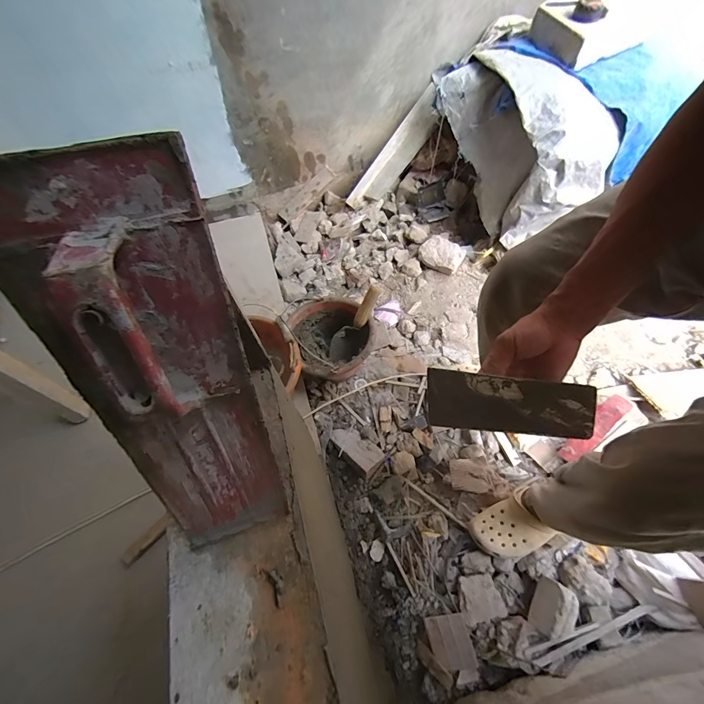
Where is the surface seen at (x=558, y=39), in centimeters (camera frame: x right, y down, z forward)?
(54.0, -81.7, 89.0)

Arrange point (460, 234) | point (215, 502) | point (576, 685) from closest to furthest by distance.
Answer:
point (215, 502) < point (576, 685) < point (460, 234)

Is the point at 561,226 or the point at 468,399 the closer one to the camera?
the point at 468,399

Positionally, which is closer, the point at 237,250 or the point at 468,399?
the point at 468,399

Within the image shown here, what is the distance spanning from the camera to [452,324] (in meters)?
1.079

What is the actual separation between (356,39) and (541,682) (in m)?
1.631

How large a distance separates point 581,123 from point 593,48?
64.6cm

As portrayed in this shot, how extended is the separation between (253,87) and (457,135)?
2.099 feet

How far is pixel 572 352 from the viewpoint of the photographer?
0.393m

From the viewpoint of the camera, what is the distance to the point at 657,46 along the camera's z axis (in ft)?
3.974

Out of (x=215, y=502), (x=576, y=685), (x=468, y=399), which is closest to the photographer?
(x=215, y=502)

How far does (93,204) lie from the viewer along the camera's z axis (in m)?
0.173

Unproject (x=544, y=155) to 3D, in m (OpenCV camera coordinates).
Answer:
(0.486, -0.497, 0.860)

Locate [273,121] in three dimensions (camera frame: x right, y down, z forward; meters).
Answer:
(-0.257, -0.753, 1.108)

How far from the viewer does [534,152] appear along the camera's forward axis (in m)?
0.887

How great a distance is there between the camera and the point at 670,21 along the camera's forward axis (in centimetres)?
115.3

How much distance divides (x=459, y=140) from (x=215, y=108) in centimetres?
76.6

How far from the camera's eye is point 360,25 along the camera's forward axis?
99.7 centimetres

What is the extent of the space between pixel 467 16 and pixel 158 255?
132.3cm

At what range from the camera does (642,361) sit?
38.25 inches

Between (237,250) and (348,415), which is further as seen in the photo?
(237,250)

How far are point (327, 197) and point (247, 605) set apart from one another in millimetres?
1392

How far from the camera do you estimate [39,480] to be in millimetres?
767
